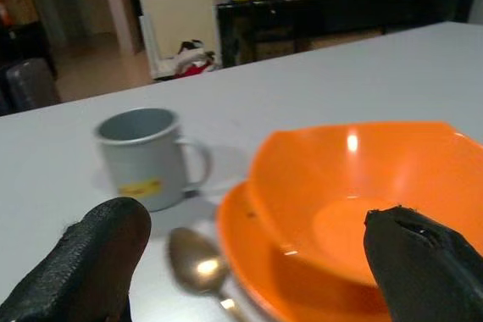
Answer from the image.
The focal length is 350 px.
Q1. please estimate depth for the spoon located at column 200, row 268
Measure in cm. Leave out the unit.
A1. 24.1

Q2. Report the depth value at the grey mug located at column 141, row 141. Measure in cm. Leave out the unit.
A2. 28.1

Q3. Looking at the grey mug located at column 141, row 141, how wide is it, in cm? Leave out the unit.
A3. 7.7

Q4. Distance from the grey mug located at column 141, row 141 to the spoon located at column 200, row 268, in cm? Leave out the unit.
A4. 11.4

